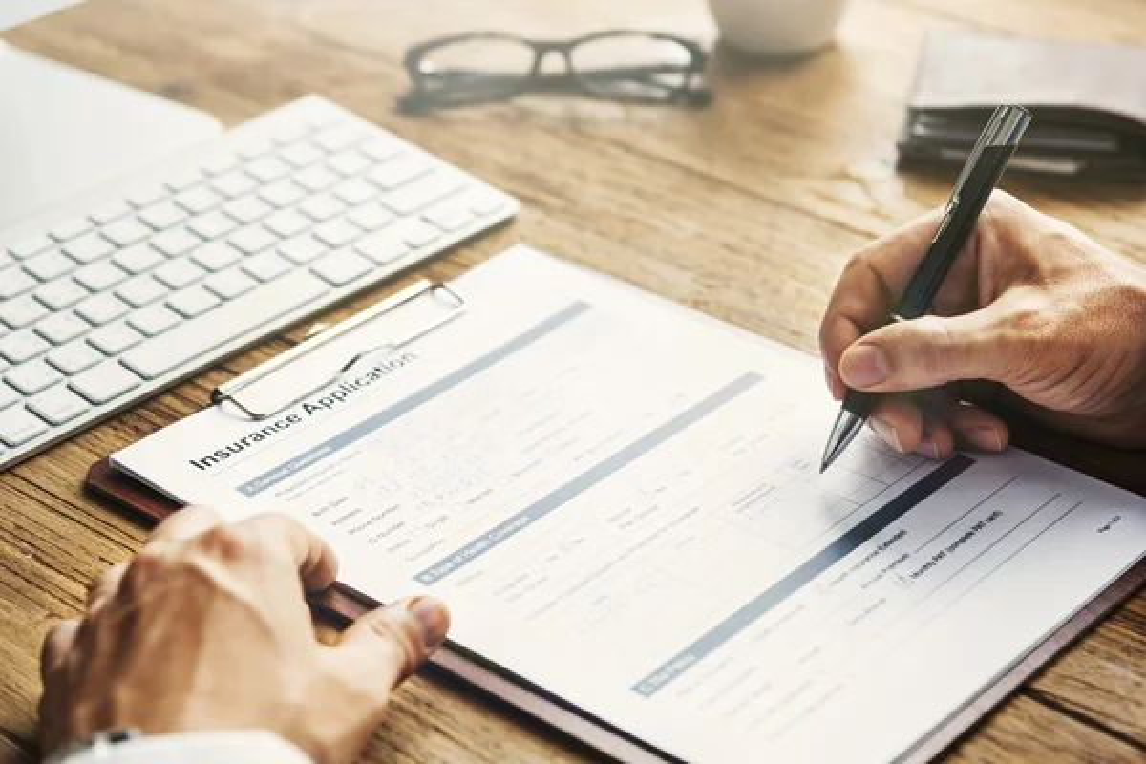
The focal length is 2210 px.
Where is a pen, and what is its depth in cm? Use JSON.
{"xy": [942, 251], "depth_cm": 74.3}
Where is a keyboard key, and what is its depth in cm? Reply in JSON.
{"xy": [224, 325], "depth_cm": 79.0}
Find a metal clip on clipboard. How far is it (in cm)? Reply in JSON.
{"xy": [333, 335], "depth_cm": 78.2}
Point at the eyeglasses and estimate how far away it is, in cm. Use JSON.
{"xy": [581, 73], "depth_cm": 97.2}
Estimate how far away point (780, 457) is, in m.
0.718
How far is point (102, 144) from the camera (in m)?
0.874
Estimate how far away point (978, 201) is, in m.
0.737
